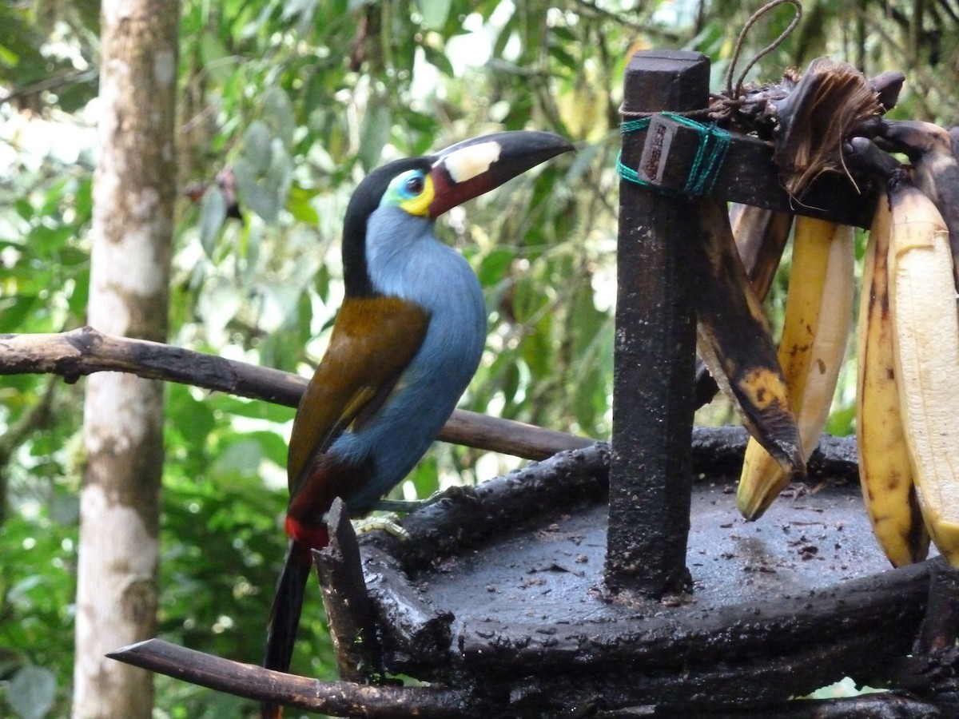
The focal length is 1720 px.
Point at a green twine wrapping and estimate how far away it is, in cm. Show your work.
Position in the image: (700, 161)
Opposite edges: (617, 155), (725, 156)
Size in the image = sqrt((725 - 617)**2 + (156 - 155)**2) = 108 px
Real size ~ 6.3 cm
Depth = focal length * real size / size in the image = 1720 * 6.3 / 108 = 100.3 cm
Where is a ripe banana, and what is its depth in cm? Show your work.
Position in the image: (884, 411)
Opposite edges: (887, 155), (896, 564)
Size in the image = sqrt((896 - 887)**2 + (564 - 155)**2) = 409 px
Real size ~ 25.2 cm
Depth = focal length * real size / size in the image = 1720 * 25.2 / 409 = 106.0 cm
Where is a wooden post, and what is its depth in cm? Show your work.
Position in the image: (651, 349)
Opposite edges: (647, 590), (658, 49)
Size in the image = sqrt((658 - 647)**2 + (590 - 49)**2) = 541 px
Real size ~ 33.1 cm
Depth = focal length * real size / size in the image = 1720 * 33.1 / 541 = 105.2 cm
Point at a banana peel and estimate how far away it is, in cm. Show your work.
Position in the image: (805, 349)
Opposite edges: (759, 516), (837, 225)
Size in the image = sqrt((837 - 759)**2 + (516 - 225)**2) = 301 px
Real size ~ 19.2 cm
Depth = focal length * real size / size in the image = 1720 * 19.2 / 301 = 109.7 cm
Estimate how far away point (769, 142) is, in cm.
101.5
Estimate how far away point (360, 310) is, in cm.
144.6
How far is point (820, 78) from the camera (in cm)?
98.3
